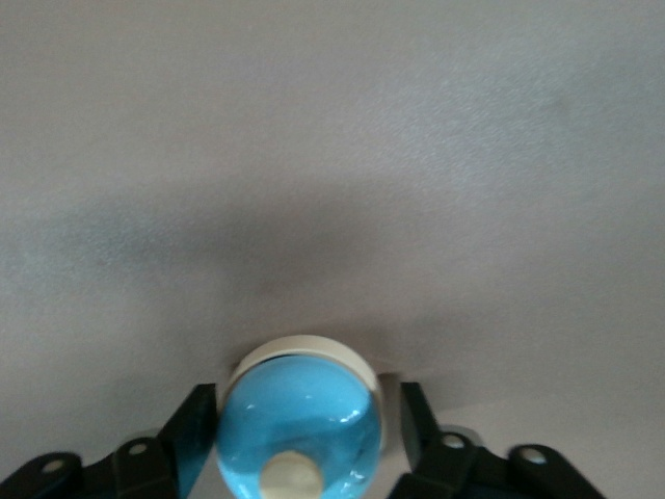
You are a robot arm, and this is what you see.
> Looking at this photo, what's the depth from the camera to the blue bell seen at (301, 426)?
12.4 cm
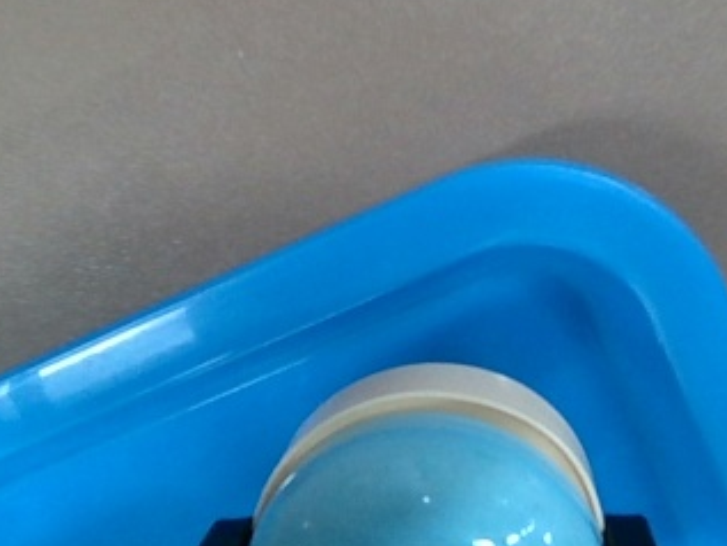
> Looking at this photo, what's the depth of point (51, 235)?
19.7 cm
